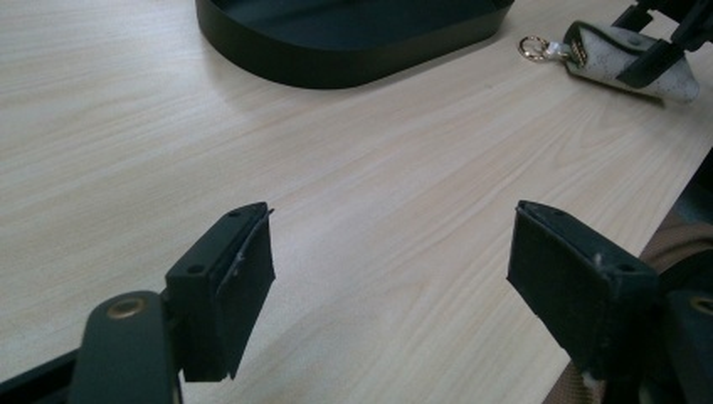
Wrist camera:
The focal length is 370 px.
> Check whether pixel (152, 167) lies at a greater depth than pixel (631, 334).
yes
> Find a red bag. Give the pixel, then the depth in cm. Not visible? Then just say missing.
missing
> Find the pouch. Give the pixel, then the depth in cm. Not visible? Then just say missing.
(626, 64), 30.8 centimetres
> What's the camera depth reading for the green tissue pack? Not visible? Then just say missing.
missing
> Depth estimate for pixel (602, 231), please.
Somewhere near 22.3 centimetres.
